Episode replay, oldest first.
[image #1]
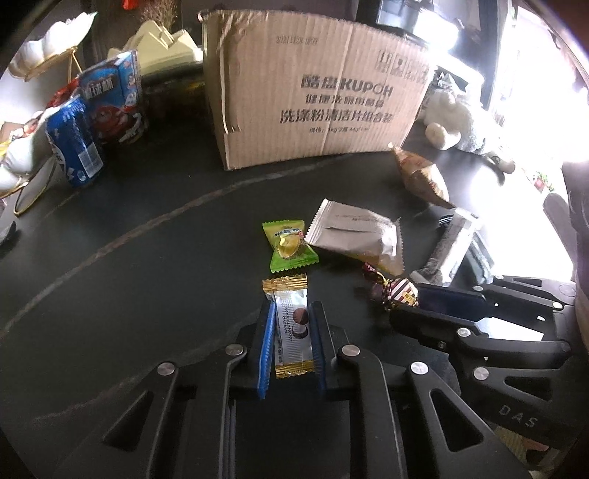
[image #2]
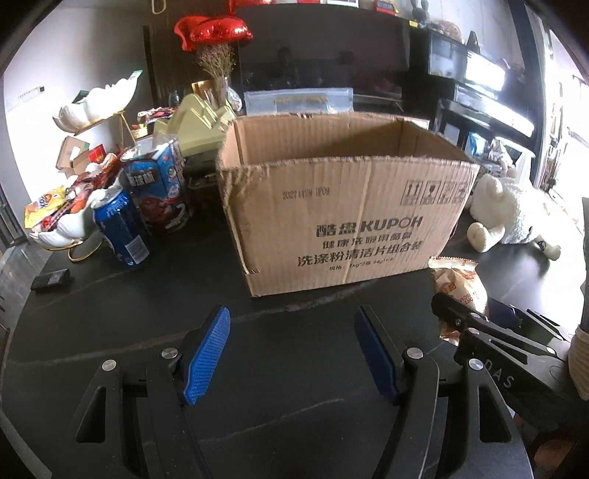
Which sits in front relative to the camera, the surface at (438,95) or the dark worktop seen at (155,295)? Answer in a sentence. Between the surface at (438,95) and the dark worktop seen at (155,295), the lens is nearest to the dark worktop seen at (155,295).
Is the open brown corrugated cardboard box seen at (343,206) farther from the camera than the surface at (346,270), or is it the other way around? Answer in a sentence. Between the open brown corrugated cardboard box seen at (343,206) and the surface at (346,270), the one lying at greater depth is the surface at (346,270).
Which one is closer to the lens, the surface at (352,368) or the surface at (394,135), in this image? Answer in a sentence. Weighing the surface at (352,368) against the surface at (394,135) for camera distance, the nearer is the surface at (352,368).
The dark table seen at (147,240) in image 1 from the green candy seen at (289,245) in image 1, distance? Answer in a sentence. The distance of the dark table seen at (147,240) in image 1 from the green candy seen at (289,245) in image 1 is about 11.3 cm.
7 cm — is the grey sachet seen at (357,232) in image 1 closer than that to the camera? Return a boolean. False
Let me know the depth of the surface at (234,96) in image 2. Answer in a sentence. The depth of the surface at (234,96) in image 2 is 115.6 cm.
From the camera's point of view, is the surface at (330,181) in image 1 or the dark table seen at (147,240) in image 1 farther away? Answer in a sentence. As for the dark table seen at (147,240) in image 1 and the surface at (330,181) in image 1, the farther away is the surface at (330,181) in image 1.
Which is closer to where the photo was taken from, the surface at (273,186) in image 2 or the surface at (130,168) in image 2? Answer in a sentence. The nearer to the camera, of the surface at (273,186) in image 2 and the surface at (130,168) in image 2, is the surface at (273,186) in image 2.
